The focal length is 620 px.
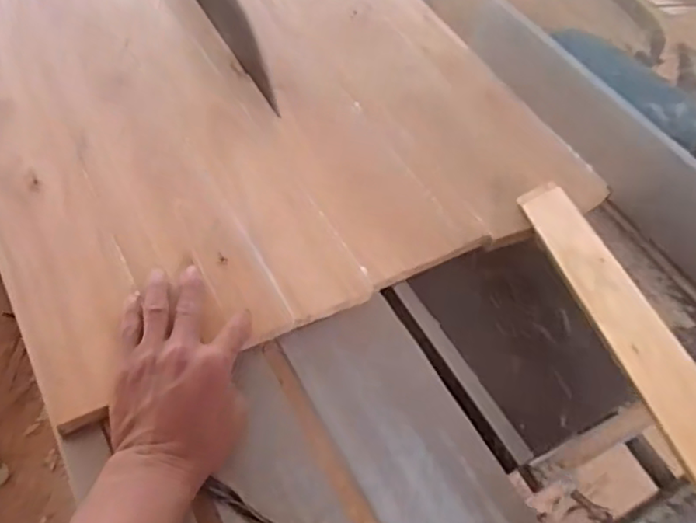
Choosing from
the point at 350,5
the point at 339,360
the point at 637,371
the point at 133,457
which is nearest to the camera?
the point at 133,457

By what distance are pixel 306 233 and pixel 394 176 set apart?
0.414ft

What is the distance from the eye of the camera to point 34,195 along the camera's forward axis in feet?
1.751

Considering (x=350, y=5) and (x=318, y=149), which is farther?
(x=350, y=5)

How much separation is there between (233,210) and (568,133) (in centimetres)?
39.9

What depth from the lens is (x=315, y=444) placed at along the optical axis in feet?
1.611

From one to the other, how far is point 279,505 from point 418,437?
5.00 inches

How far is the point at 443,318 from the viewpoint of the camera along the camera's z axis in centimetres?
62.7

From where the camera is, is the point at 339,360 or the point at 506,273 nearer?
the point at 339,360

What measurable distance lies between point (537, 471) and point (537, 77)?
441 mm

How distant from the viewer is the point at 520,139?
0.728 meters

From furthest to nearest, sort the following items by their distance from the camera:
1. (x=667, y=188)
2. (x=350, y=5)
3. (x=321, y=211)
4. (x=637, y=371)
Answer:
(x=350, y=5) > (x=667, y=188) > (x=321, y=211) > (x=637, y=371)

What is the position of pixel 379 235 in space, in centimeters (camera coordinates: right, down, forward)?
(2.8, -2.5, 60.2)

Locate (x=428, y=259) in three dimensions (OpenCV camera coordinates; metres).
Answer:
(0.073, -0.001, 0.598)

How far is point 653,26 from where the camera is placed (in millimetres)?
953

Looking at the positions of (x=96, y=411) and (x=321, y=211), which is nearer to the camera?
(x=96, y=411)

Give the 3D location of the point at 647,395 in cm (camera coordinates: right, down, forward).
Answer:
(20.2, 9.2, 45.9)

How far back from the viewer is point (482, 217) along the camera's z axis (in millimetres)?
643

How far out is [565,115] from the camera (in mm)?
736

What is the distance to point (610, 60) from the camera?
77.6 centimetres

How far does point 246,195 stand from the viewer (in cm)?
59.7

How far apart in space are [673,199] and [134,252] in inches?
20.87

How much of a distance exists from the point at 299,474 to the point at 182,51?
48.0 centimetres
